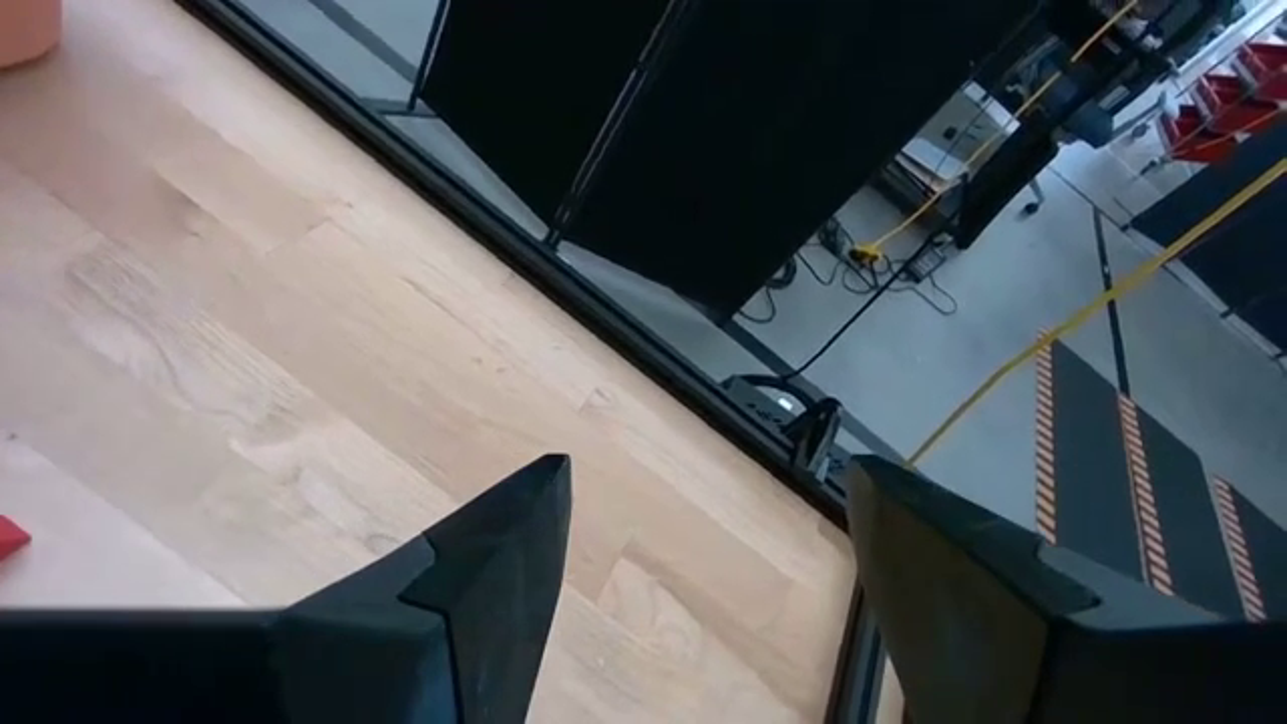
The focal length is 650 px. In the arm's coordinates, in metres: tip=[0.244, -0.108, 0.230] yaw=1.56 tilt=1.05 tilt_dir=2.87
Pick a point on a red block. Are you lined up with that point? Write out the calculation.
Red block: at (15, 539)
Spot straight below the gripper: (440, 701)
Offset right in the image ≈ -0.170 m
Offset up in the image ≈ 0.040 m
Image right, in the arm's axes = (cos(yaw), sin(yaw)) = (cos(1.56), sin(1.56)) = (0.011, 1.000)
Image up, in the arm's axes = (-sin(yaw), cos(yaw)) = (-1.000, 0.011)
Move = offset right * image right + offset up * image up = -0.170 * (0.011, 1.000) + 0.040 * (-1.000, 0.011) = (-0.042, -0.170) m
Target = tip + move = (0.244, -0.108) + (-0.042, -0.170) = (0.202, -0.278) m
Length of the move = sqrt((-0.042)^2 + (-0.170)^2) = 0.175 m
Lined up (within 0.02 m)? 0.175 >= 0.02, so no
